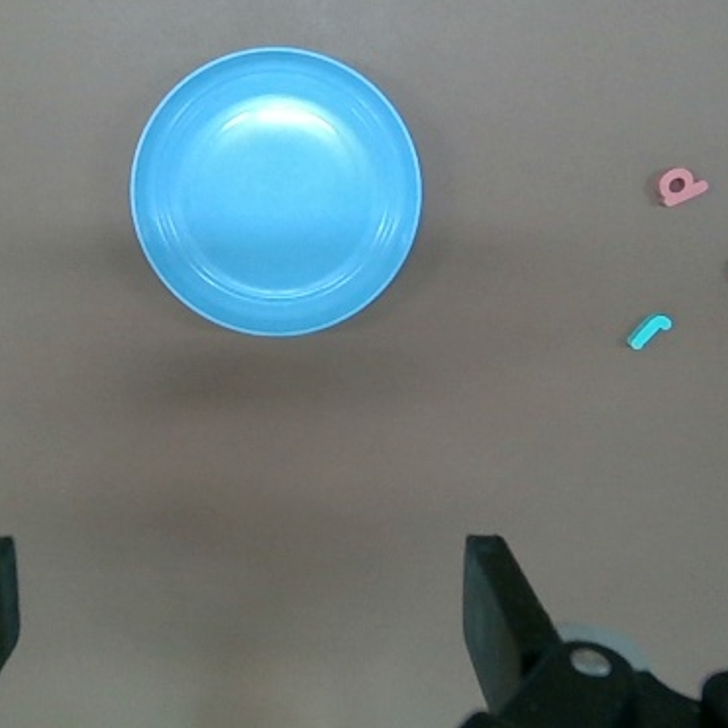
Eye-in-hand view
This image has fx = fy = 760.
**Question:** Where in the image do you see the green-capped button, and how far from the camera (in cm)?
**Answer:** Not in frame

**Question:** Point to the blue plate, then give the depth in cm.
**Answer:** 275,193, 54 cm

